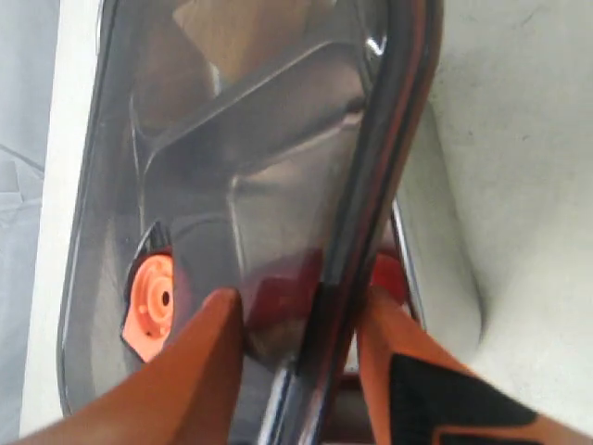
The camera's distance to point <82, 98> is greater than its distance to point <421, 378> by 32 centimeters.
